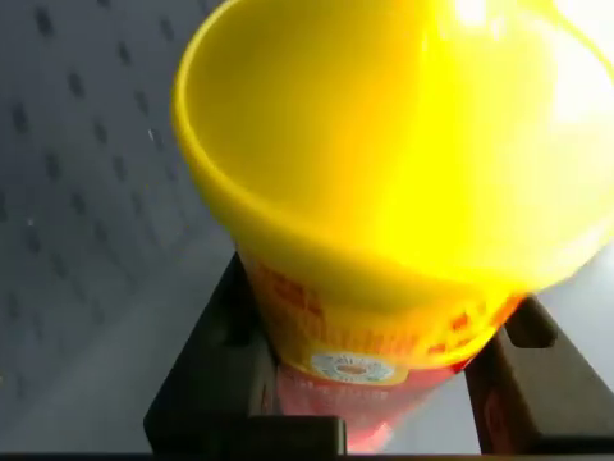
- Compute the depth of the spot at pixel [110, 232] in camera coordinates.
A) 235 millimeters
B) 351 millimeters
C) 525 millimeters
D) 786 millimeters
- A) 235 millimeters
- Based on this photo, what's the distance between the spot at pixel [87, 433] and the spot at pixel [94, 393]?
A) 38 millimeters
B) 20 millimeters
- B) 20 millimeters
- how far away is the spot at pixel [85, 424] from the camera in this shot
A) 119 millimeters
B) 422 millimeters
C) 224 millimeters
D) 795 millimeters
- C) 224 millimeters
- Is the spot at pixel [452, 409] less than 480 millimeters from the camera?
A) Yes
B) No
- A) Yes
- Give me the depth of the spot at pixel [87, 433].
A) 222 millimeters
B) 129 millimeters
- A) 222 millimeters
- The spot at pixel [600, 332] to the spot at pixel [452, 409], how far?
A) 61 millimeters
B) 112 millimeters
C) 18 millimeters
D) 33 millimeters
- B) 112 millimeters
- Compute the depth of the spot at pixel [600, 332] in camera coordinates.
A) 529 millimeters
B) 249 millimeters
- B) 249 millimeters
